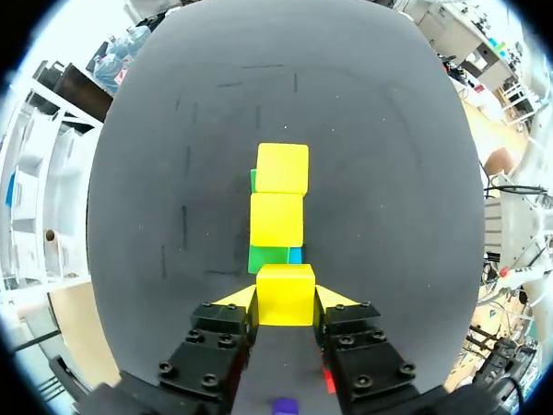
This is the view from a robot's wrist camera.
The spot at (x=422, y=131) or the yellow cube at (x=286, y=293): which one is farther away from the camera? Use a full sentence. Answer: As for the spot at (x=422, y=131) and the yellow cube at (x=286, y=293), the farther away is the spot at (x=422, y=131).
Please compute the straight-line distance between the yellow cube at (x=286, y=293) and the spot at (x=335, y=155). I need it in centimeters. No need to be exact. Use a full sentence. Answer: The yellow cube at (x=286, y=293) and the spot at (x=335, y=155) sit about 16 cm from each other.
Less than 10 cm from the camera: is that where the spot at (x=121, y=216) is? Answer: No.
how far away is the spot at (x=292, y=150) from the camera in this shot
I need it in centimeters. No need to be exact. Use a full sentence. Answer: The spot at (x=292, y=150) appears at a camera distance of 11 cm.
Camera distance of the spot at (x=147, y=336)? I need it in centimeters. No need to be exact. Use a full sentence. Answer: The spot at (x=147, y=336) has a depth from the camera of 19 cm.
